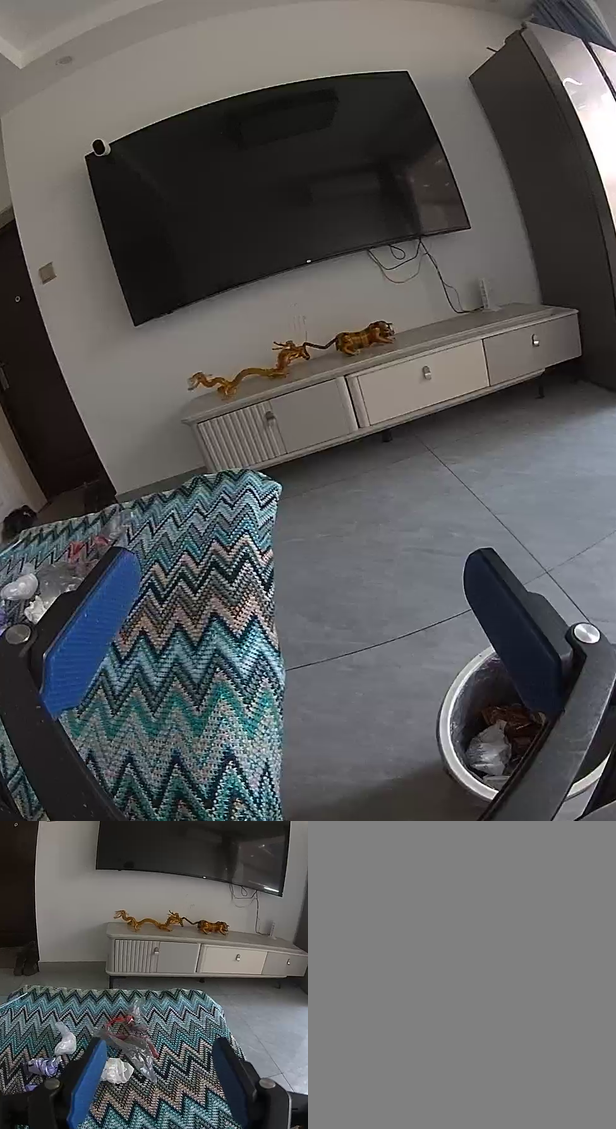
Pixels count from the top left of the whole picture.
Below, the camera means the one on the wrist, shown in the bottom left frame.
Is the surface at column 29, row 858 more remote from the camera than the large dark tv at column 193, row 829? yes
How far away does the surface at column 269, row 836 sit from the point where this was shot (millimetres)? ~1379 mm
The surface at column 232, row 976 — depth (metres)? ~1.680 m
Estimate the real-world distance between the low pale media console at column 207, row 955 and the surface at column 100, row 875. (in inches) ~38.5 in
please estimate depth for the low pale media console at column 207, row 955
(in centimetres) ~155.6 cm
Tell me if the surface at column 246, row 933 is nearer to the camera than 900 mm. no
